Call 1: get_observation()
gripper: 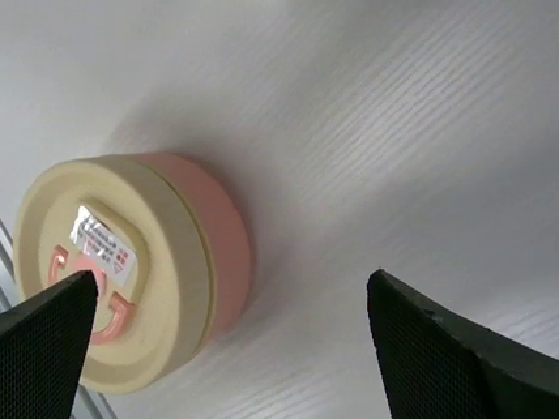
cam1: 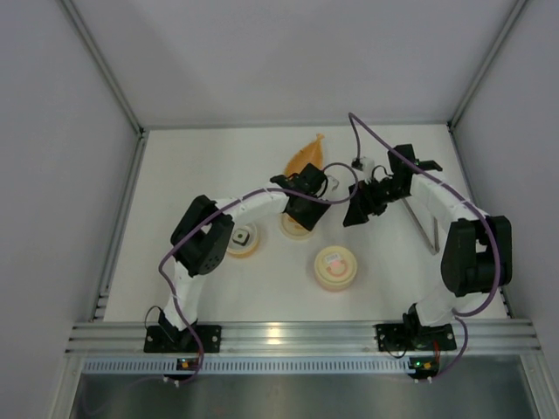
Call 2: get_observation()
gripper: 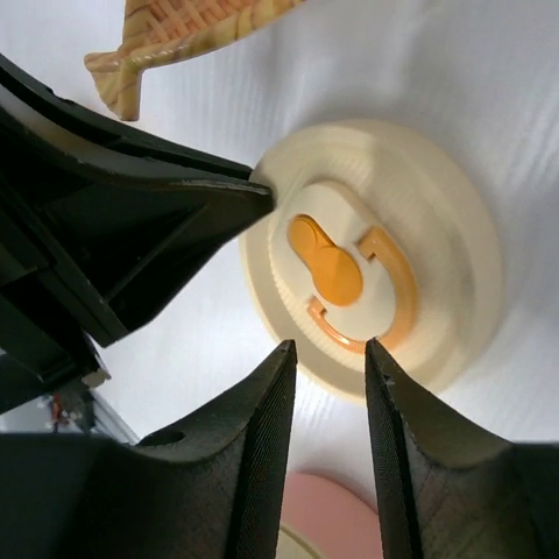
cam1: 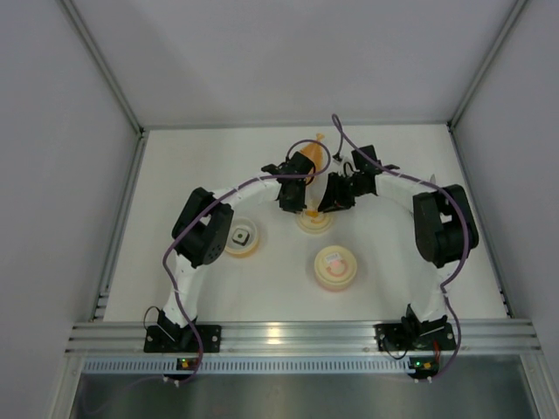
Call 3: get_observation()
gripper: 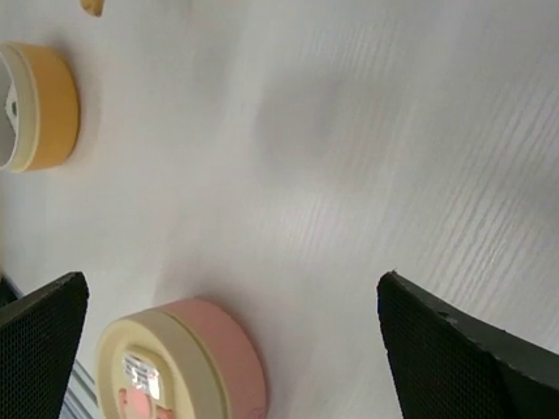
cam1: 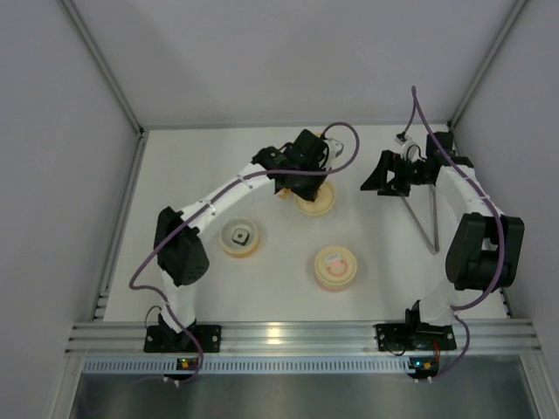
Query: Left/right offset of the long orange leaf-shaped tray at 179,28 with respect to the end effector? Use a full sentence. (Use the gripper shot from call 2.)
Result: The TCP must translate sideways to align with the long orange leaf-shaped tray at 179,28, by 5.3 cm left.
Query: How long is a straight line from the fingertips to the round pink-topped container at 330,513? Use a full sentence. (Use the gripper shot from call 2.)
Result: Measured at the fingertips, my distance to the round pink-topped container at 330,513 is 13.1 cm.
